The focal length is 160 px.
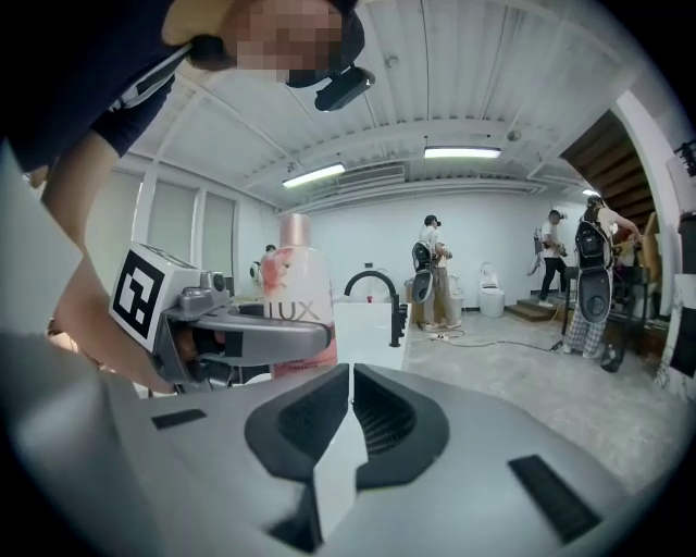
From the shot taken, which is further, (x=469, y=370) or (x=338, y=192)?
(x=338, y=192)

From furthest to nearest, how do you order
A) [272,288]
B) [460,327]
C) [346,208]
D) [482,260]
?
1. [346,208]
2. [482,260]
3. [460,327]
4. [272,288]

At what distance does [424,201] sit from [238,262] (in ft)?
13.76

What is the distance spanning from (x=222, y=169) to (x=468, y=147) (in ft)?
13.43

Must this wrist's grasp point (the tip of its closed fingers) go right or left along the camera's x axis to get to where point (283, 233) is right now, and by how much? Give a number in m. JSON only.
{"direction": "left", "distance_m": 0.061}

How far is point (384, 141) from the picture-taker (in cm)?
213.7

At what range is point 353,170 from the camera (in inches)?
108.13

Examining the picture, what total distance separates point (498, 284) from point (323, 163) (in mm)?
4152

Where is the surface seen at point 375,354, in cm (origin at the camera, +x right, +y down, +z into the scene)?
(8.7, 25.0, 55.6)

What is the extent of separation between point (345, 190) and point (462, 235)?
264.2 centimetres

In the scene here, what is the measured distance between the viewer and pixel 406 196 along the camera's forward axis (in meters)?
3.28

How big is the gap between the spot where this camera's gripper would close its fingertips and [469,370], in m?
1.70

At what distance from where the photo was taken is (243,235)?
125.34 inches

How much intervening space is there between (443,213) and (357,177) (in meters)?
1.93

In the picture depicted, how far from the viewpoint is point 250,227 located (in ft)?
11.03

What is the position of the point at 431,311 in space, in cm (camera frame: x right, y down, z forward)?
(127.0, 45.0, 245.8)

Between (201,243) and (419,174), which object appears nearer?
(201,243)

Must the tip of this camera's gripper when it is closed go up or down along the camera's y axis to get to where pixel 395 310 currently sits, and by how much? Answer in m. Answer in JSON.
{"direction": "down", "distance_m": 0.050}

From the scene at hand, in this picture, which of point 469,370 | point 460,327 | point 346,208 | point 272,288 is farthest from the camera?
point 346,208

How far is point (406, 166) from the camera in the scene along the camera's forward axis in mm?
2762

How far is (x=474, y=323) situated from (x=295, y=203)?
490.1 centimetres

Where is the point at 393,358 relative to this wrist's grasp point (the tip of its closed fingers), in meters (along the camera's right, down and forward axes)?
(0.144, 0.192, 0.397)

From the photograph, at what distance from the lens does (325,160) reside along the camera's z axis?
8.350 ft

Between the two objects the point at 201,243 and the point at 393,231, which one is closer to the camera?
the point at 201,243

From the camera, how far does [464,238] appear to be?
9.837 ft

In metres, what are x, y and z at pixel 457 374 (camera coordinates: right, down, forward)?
(0.921, 0.794, 1.185)

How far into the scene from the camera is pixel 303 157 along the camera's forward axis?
7.378ft
